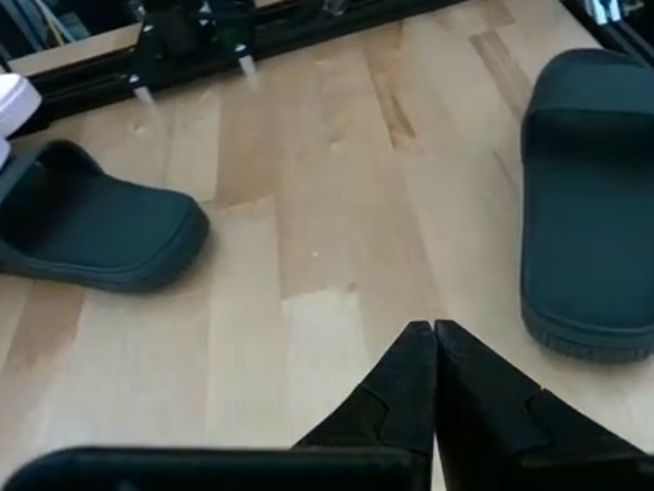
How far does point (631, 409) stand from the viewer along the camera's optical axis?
22.8 cm

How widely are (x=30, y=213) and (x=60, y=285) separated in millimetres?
55

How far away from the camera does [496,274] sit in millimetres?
298

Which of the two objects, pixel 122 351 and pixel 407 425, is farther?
pixel 122 351

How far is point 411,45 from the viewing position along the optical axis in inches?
19.41

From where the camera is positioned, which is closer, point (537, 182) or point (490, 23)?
point (537, 182)

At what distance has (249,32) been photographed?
0.54 metres

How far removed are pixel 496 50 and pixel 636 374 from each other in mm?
313

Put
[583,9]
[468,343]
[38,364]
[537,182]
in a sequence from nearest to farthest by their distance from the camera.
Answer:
1. [468,343]
2. [537,182]
3. [38,364]
4. [583,9]

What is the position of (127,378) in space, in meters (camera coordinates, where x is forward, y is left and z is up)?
(0.331, 0.118, -0.080)

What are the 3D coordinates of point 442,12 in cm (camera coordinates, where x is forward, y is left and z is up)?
(51.8, -11.4, 23.0)

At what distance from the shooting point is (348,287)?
1.068 feet

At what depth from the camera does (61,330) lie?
375 millimetres

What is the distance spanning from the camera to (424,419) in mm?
63

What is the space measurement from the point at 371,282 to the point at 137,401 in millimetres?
151

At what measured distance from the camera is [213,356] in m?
0.32

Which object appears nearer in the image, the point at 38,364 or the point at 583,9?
the point at 38,364

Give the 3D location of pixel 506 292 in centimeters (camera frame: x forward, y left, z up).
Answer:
(28.9, -10.0, -2.6)

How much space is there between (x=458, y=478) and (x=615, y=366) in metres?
0.20

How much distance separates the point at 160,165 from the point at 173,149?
0.02 meters

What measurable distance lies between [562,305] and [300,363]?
0.14m

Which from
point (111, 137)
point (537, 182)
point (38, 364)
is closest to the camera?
point (537, 182)

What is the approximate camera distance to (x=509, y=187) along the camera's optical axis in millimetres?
340
